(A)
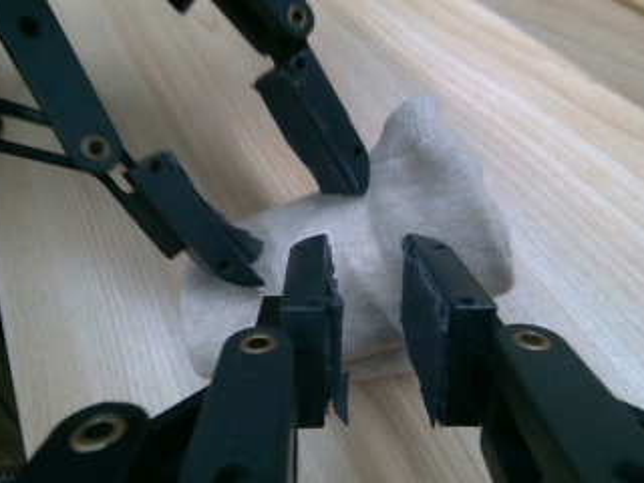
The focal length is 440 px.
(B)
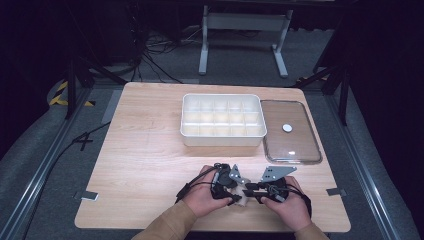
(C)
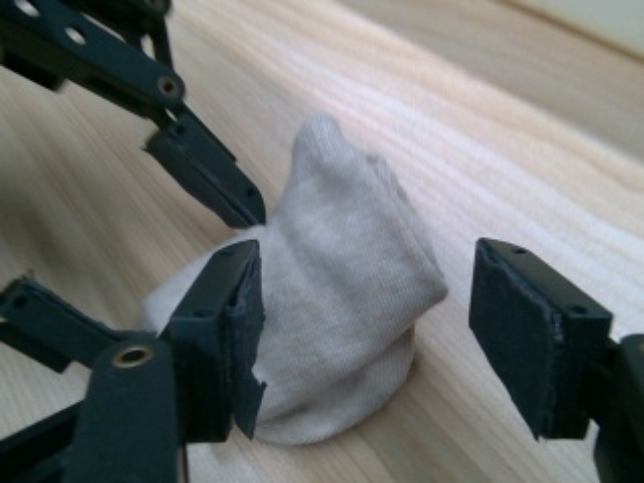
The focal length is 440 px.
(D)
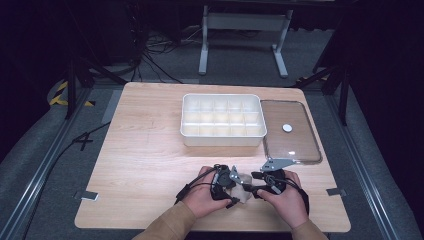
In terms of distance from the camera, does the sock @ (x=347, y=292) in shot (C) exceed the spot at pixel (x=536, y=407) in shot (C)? yes
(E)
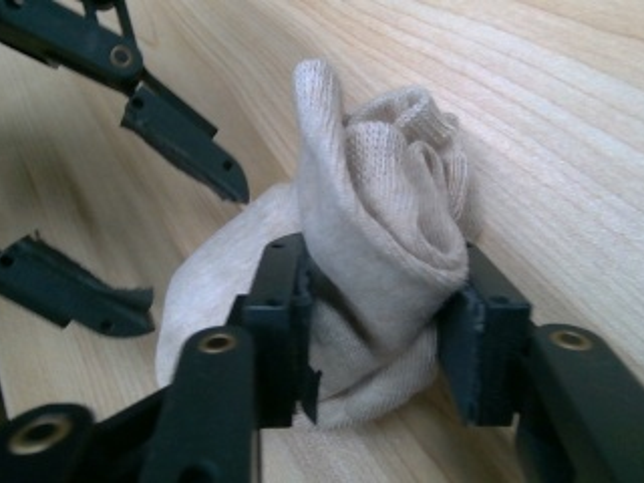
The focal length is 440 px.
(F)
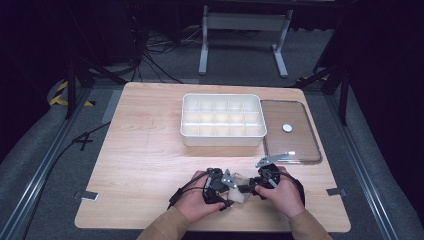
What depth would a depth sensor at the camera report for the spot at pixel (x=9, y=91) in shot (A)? 21.8 centimetres
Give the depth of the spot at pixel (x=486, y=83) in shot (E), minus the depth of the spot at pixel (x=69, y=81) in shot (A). 4.2 centimetres
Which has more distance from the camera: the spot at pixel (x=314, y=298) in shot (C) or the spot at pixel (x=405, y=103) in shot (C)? the spot at pixel (x=405, y=103) in shot (C)
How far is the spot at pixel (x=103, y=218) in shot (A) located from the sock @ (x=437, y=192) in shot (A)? 13.3 centimetres
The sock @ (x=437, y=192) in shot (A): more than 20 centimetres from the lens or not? no
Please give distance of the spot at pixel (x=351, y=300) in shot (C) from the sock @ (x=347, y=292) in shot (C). 0.2 centimetres
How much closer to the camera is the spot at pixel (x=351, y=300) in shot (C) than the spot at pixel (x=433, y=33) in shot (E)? 4.8 centimetres
